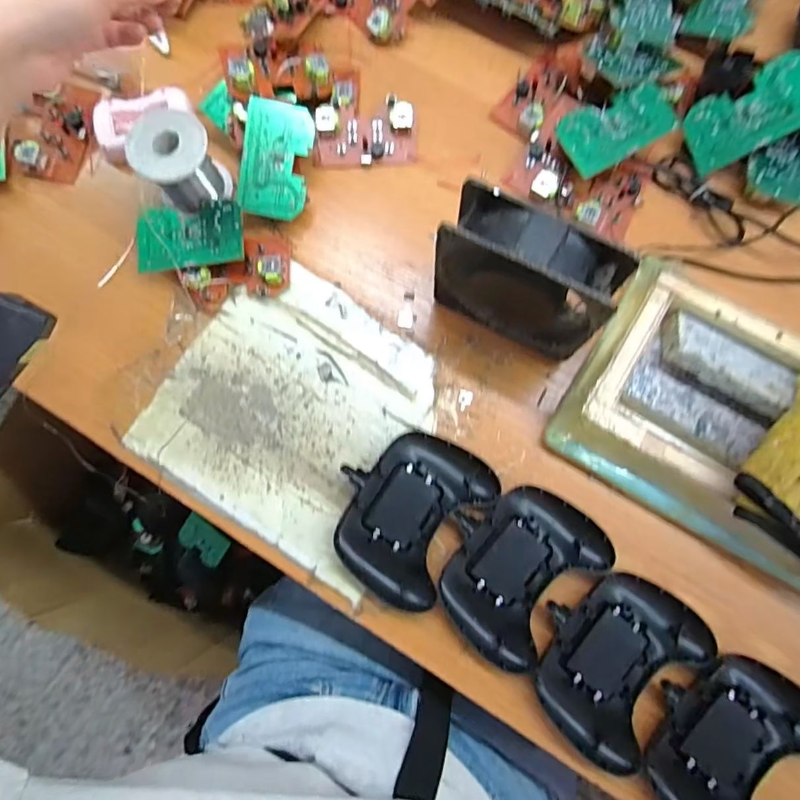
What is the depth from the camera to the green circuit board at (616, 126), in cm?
41.3
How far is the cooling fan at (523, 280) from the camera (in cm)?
35.8
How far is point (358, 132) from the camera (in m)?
0.43
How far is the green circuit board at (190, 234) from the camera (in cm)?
41.5
